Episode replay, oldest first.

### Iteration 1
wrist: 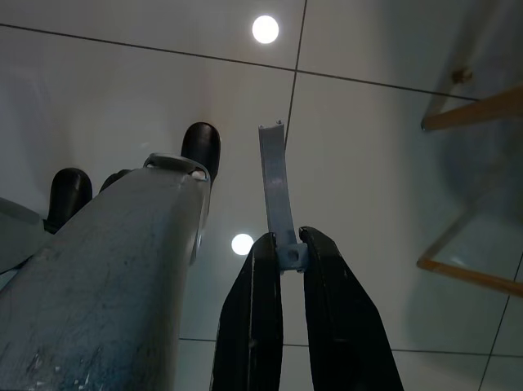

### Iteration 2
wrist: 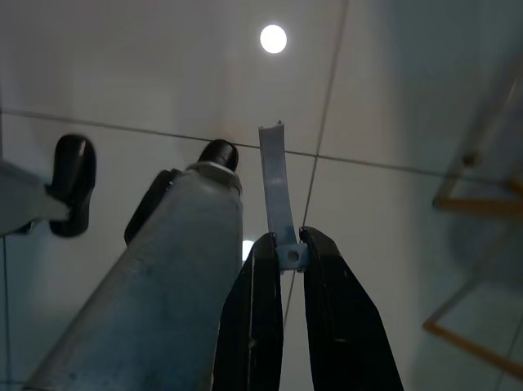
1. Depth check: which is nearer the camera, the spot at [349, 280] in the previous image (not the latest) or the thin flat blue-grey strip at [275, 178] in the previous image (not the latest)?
spot at [349, 280] in the previous image (not the latest)
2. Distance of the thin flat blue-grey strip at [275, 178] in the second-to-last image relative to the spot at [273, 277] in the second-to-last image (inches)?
1.5
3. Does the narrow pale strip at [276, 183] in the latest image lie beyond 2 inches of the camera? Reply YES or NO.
YES
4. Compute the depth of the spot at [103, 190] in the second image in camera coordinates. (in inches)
24.6
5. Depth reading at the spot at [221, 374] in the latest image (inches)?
2.6
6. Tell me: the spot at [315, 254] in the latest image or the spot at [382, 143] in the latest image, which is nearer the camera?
spot at [315, 254] in the latest image
